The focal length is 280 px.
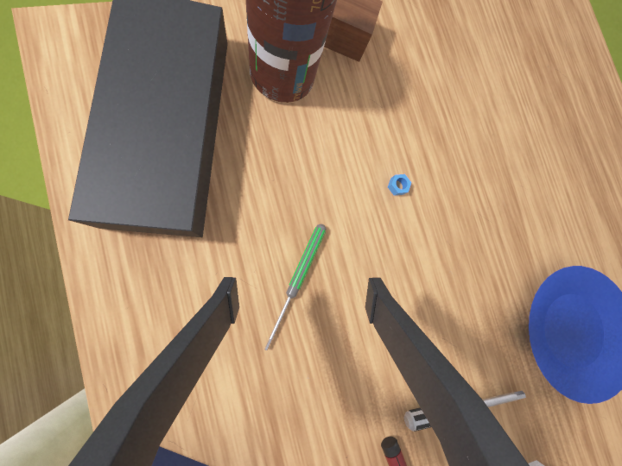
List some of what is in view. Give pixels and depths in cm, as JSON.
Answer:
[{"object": "can", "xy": [286, 45], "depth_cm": 21.0}, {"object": "screwdriver", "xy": [301, 272], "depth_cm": 25.6}, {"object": "plate", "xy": [579, 334], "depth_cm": 30.6}, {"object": "block", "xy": [352, 27], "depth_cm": 27.1}, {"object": "nut", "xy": [403, 182], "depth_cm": 29.3}, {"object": "box", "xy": [153, 119], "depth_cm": 22.0}]

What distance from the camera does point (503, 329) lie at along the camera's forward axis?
11.64 inches

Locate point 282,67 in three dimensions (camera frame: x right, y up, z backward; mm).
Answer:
(-24, 138, -233)

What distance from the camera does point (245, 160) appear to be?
27.2 cm

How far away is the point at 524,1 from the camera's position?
0.364 meters

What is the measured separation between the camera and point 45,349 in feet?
1.984

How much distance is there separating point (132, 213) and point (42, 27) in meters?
0.211

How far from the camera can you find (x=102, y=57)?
22.0 centimetres

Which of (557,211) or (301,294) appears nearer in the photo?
(301,294)

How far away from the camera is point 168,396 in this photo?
111mm

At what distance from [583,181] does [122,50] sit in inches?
19.83

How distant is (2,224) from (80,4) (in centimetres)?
56.0

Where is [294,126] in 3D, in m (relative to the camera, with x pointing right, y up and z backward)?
(-0.017, 0.109, -0.285)

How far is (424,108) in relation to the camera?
31.5 centimetres

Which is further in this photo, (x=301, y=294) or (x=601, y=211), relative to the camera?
(x=601, y=211)

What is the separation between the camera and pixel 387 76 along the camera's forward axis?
1.025ft

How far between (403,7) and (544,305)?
37.0cm

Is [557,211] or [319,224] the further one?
[557,211]
